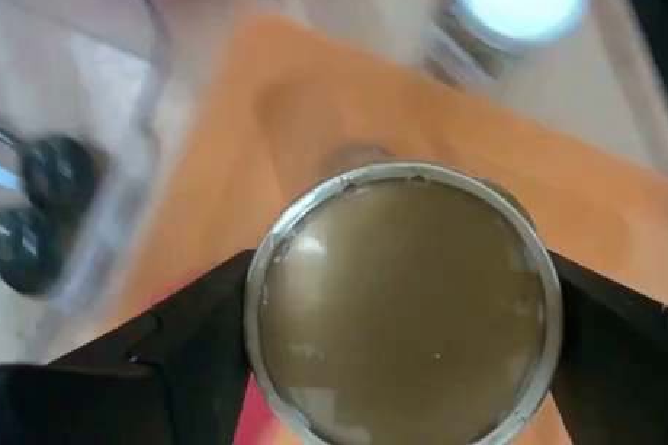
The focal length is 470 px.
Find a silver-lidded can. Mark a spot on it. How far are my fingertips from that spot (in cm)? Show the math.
Where the fingertips would meet: at (396, 270), depth ≈ 11.0 cm
Silver-lidded can: at (402, 316), depth ≈ 8.7 cm
Forward = object depth - fingertip depth = 8.7 - 11.0 = -2.3 cm
Right of the fingertips ≈ -0.1 cm
Down from the fingertips ≈ 0.5 cm
Total distance = √(forward² + right² + down²) = √((-2.3)² + (-0.1)² + 0.5²) = 2.4 cm
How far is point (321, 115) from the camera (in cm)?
27.2
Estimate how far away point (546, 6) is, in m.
0.168
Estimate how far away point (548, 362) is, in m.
0.086
